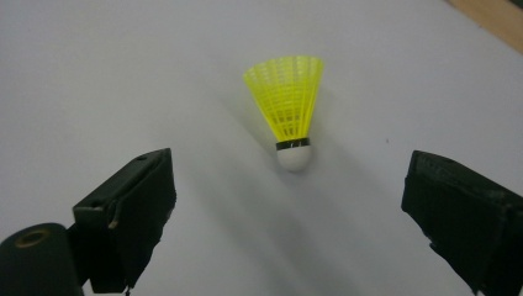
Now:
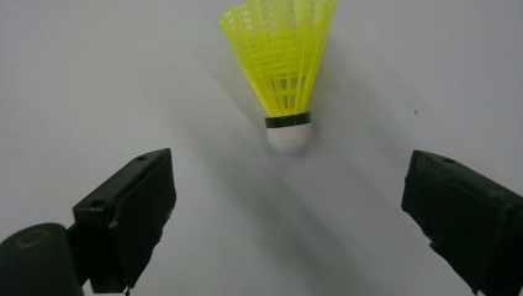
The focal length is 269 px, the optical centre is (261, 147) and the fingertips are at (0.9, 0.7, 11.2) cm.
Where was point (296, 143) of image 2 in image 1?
[300, 161]
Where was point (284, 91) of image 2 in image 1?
[290, 122]
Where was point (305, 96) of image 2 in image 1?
[306, 125]
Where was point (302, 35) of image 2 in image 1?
[303, 83]
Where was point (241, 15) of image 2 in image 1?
[261, 70]
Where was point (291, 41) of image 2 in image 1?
[296, 87]
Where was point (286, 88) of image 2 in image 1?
[292, 119]
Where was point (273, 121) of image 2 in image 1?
[282, 144]
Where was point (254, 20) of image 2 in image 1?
[270, 73]
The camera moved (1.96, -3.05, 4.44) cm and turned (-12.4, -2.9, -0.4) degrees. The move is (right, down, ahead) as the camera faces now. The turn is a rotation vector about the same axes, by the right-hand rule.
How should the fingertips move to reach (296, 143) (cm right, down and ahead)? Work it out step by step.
Match in image 1: (300, 161)
Lens distortion: small
With the camera's turn undone = (300, 161) rotated by (12.4, 2.9, 0.4) degrees = (315, 103)
Parallax in y = 103 − 143 = -40 px
Pixels from centre = 103 − 147 = -44 px
Depth = (focal length × move down − pixels from centre × move ahead) / parallax = (269 × (-3.05) − (-44) × 4.44) / (-40) = (-820.45 − (-195.36)) / (-40) = -625.09 / (-40) = 15.6 cm
Right of the camera = (x − centre x) × depth / focal length = (296 − 261) × 15.6 / 269 = 2.0 cm
Down from the camera = (y − centre y) × depth / focal length = (143 − 147) × 15.6 / 269 = -0.2 cm
From the fingertips = (right, down, depth) − fingertips = (2.0, -0.2, 15.6) − (0.9, 0.7, 11.2) = (1.1, -0.9, 4.4) cm
Between the fingers? no
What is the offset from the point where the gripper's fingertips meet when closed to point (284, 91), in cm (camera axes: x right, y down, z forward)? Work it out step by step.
Match in image 1: (290, 122)
Lens distortion: small
With the camera's turn undone = (290, 122) rotated by (12.4, 2.9, 0.4) degrees = (306, 61)
Parallax in y = 61 − 91 = -30 px
Pixels from centre = 61 − 147 = -86 px
Depth = (focal length × move down − pixels from centre × move ahead) / parallax = (269 × (-3.05) − (-86) × 4.44) / (-30) = (-820.45 − (-381.84)) / (-30) = -438.61 / (-30) = 14.6 cm
Right of the camera = (x − centre x) × depth / focal length = (284 − 261) × 14.6 / 269 = 1.2 cm
Down from the camera = (y − centre y) × depth / focal length = (91 − 147) × 14.6 / 269 = -3.0 cm
From the fingertips = (right, down, depth) − fingertips = (1.2, -3.0, 14.6) − (0.9, 0.7, 11.2) = (0.3, -3.7, 3.4) cm
Between the fingers? no
